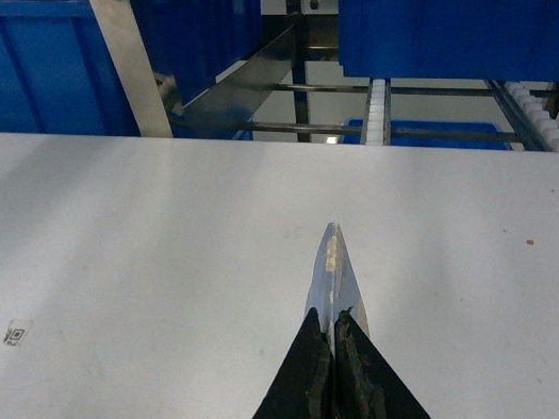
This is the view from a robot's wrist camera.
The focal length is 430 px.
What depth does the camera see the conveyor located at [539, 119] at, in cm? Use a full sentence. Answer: The conveyor located at [539, 119] is at a depth of 59.7 centimetres.
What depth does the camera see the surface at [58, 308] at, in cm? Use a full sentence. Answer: The surface at [58, 308] is at a depth of 31.3 centimetres.
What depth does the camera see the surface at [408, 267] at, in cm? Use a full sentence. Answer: The surface at [408, 267] is at a depth of 30.7 centimetres.
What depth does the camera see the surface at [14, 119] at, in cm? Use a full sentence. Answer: The surface at [14, 119] is at a depth of 57.5 centimetres.
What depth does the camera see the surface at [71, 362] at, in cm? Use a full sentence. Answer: The surface at [71, 362] is at a depth of 28.0 centimetres.
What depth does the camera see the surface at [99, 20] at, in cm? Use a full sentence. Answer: The surface at [99, 20] is at a depth of 39.2 centimetres.
